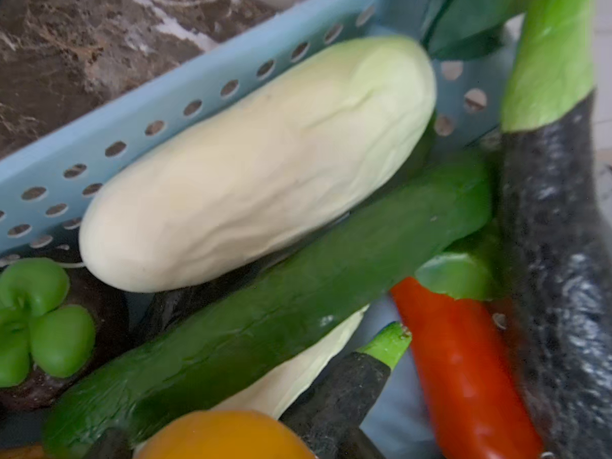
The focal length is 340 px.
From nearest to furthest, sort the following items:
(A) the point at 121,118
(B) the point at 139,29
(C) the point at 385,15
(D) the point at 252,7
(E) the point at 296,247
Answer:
(A) the point at 121,118 < (E) the point at 296,247 < (C) the point at 385,15 < (B) the point at 139,29 < (D) the point at 252,7

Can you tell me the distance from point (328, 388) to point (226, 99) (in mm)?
114

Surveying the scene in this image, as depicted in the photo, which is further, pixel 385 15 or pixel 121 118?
pixel 385 15

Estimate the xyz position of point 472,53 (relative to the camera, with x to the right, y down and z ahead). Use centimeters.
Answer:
(5.1, -5.2, 12.8)

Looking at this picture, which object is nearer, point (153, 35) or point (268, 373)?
point (268, 373)

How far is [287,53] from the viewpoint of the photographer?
0.405 ft

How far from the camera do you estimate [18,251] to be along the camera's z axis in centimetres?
11.1

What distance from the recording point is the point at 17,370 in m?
0.09

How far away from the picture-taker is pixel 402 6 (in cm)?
13.7

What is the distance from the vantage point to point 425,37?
12.3 centimetres

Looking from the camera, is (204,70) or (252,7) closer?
(204,70)

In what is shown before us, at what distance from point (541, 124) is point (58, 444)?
0.17 meters

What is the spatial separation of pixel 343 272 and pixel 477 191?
2.10 inches

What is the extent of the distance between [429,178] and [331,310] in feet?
0.18

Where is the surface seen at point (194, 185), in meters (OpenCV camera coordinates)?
(-0.034, -0.013, 0.100)

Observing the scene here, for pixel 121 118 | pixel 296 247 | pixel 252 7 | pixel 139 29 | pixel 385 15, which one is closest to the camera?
pixel 121 118

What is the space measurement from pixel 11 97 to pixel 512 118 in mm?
227

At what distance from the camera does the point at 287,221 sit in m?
0.11

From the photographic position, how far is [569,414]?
136 millimetres

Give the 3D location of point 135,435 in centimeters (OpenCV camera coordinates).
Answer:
(-5.2, 5.9, 9.2)

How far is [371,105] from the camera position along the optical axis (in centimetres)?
10.9

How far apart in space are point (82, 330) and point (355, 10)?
14.0 cm

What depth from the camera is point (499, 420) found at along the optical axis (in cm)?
15.5
